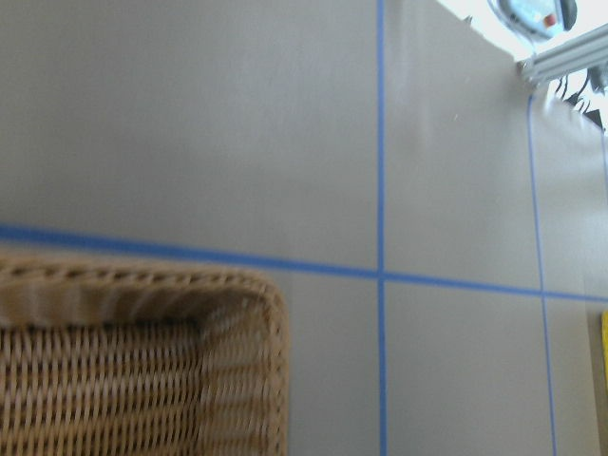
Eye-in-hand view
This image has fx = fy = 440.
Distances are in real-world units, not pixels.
Q: How much distance lies between the spot at (x=89, y=429) and the spot at (x=50, y=81), point to point? No need to be exact.
A: ~22 centimetres
Q: Let me know the depth of the spot at (x=162, y=119). No need to be exact.
A: ~34 centimetres
Q: What distance is there between the spot at (x=267, y=27) and the spot at (x=494, y=247)? No need to be exact.
A: ~44 centimetres
Q: Tell me how far into the scene the spot at (x=199, y=380) sits, measured from the camera. No need to be exact.
A: ~31 centimetres
